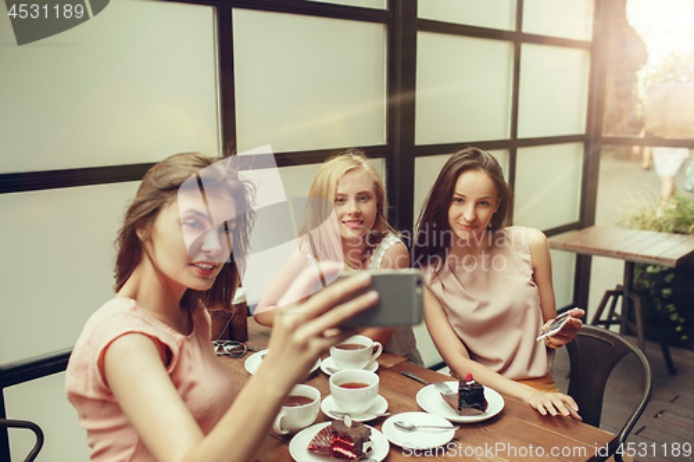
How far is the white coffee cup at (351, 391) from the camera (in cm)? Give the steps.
Opposite edges: (329, 390), (378, 390)
True size across the line of sight: about 11.0 cm
Size in the image = 378 - 329 = 49 px
Focal length: about 530 px
Depth = focal length * true size / size in the image = 530 * 11.0 / 49 = 119.0 cm
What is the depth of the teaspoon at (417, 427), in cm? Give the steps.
Opposite edges: (393, 424), (458, 428)
True size across the line of sight: about 14.1 cm
Size in the image = sqrt((458 - 393)^2 + (428 - 424)^2) = 65 px
Depth = focal length * true size / size in the image = 530 * 14.1 / 65 = 115.0 cm
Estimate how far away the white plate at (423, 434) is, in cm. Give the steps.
Opposite edges: (381, 430), (455, 430)
True size across the line of sight: about 15.8 cm
Size in the image = 455 - 381 = 74 px
Depth = focal length * true size / size in the image = 530 * 15.8 / 74 = 113.2 cm
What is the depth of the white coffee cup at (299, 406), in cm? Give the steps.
Opposite edges: (311, 386), (283, 435)
True size across the line of sight: about 12.0 cm
Size in the image = sqrt((311 - 283)^2 + (435 - 386)^2) = 56 px
Depth = focal length * true size / size in the image = 530 * 12.0 / 56 = 113.6 cm
